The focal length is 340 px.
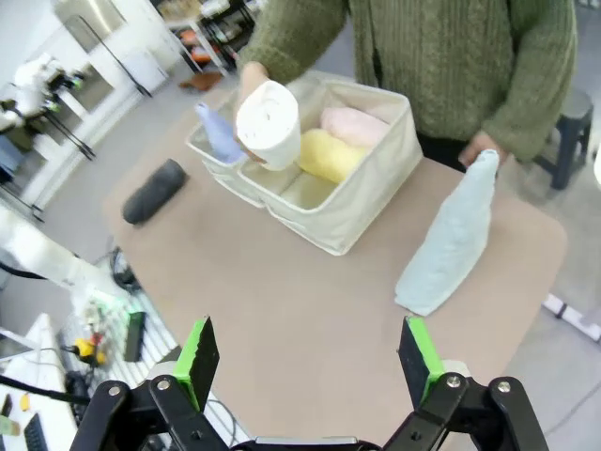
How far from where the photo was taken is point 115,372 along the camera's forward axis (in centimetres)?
85.0

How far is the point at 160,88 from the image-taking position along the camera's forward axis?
12.229ft

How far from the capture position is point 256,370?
0.555m

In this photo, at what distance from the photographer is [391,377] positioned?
18.51 inches

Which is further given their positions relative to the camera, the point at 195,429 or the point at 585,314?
the point at 585,314

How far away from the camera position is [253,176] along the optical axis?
2.146ft

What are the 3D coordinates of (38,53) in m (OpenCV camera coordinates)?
(-3.092, -2.139, 2.727)

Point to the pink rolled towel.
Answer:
(356, 125)

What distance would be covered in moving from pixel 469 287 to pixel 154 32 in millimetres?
4593

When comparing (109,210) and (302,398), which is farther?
(109,210)

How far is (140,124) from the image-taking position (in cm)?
339.0

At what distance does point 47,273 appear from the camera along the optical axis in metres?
0.759

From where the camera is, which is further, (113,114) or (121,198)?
(113,114)

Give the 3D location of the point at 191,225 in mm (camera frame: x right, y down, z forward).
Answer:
(-268, -23, 803)

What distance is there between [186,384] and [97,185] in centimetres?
369.0

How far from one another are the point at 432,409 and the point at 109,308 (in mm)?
1104

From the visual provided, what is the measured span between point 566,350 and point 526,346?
19.1 cm

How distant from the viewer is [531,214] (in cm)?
49.9
